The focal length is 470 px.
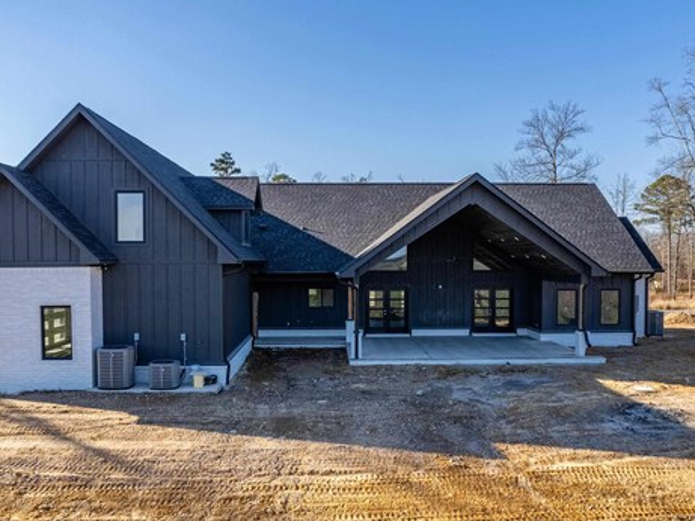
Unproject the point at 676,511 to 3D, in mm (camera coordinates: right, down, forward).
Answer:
(3647, 2795, 5255)

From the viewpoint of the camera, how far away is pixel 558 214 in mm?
18235

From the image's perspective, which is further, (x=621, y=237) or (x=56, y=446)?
(x=621, y=237)

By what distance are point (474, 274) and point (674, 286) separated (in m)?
32.2

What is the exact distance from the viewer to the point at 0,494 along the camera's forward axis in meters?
5.44

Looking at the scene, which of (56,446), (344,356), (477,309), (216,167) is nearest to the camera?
(56,446)

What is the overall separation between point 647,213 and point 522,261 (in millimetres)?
30883

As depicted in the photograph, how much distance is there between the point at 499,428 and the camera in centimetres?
794

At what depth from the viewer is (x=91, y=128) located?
1056cm

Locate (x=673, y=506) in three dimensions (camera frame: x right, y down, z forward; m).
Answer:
(3.68, 2.80, 5.35)

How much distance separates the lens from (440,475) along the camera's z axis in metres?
6.16

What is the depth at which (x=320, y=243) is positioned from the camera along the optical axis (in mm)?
16678

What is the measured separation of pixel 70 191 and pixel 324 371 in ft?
24.2

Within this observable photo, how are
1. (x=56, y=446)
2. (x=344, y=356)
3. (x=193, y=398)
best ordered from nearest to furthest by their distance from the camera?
(x=56, y=446)
(x=193, y=398)
(x=344, y=356)

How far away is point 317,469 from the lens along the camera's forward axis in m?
6.28

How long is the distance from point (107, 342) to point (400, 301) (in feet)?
31.6

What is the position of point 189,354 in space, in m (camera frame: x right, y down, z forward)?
(-3.59, 2.14, 10.47)

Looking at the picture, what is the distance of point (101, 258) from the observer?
9.83 meters

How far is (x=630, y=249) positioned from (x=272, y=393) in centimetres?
1333

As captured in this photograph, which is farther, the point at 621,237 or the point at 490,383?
the point at 621,237

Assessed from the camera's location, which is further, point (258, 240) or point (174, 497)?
point (258, 240)

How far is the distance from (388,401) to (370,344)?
574 cm

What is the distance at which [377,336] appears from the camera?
16.4 meters
